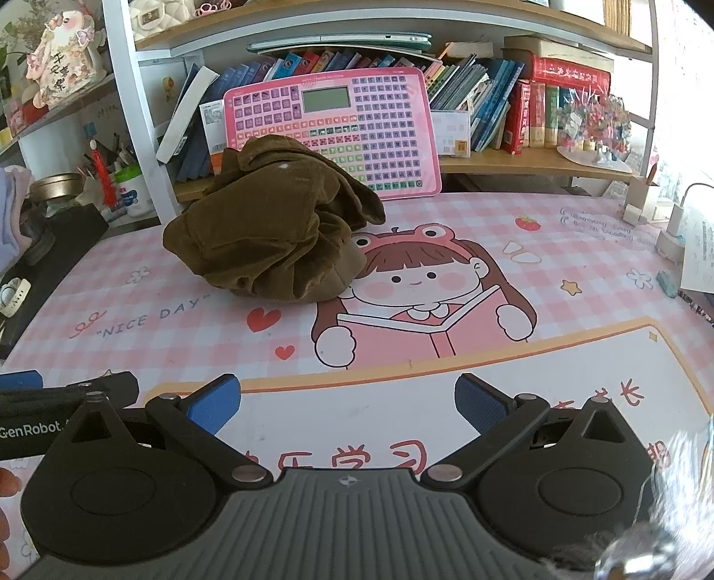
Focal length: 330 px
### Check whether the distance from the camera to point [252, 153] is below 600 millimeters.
Yes

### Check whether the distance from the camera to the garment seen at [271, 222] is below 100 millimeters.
No

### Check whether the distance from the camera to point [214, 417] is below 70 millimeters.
No

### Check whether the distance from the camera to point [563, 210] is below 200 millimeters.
No

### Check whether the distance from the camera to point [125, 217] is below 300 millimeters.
No

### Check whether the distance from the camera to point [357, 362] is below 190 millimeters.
No

